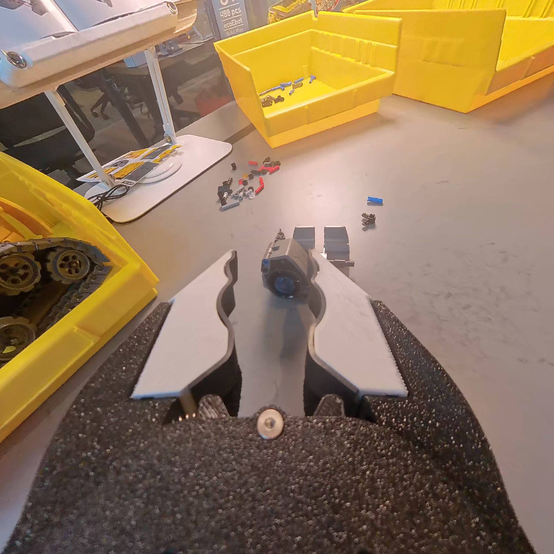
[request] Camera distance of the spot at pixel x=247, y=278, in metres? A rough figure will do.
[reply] approximately 0.23 m
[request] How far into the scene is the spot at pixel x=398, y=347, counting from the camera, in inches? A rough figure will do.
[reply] approximately 3 in
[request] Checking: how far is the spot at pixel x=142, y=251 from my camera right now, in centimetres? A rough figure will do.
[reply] approximately 28 cm
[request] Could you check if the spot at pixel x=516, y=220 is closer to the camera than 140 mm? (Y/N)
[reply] N
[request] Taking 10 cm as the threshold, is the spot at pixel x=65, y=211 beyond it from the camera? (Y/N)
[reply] Y
